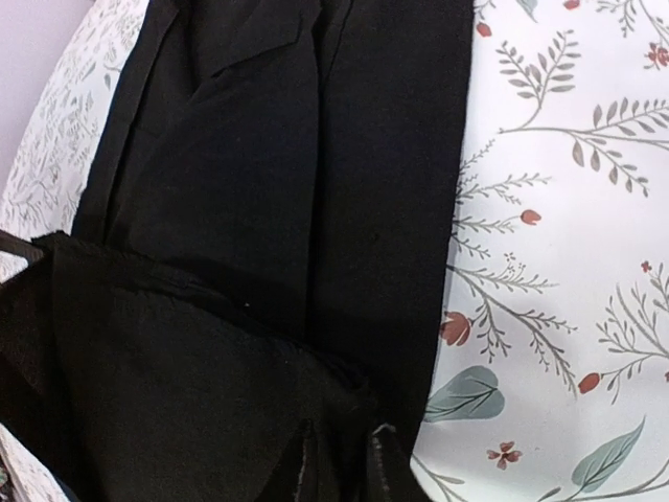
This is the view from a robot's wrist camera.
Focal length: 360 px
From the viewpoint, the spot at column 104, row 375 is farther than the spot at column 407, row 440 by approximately 4.2 cm.
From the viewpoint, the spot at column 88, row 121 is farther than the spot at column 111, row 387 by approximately 11.8 cm.
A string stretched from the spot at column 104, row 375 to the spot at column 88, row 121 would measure 24.8 cm.
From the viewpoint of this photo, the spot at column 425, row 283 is 11.8 cm away.
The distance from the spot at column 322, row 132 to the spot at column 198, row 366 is 10.7 cm.
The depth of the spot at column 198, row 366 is 13.1 cm.
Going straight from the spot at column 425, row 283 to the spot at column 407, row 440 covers 5.6 cm.
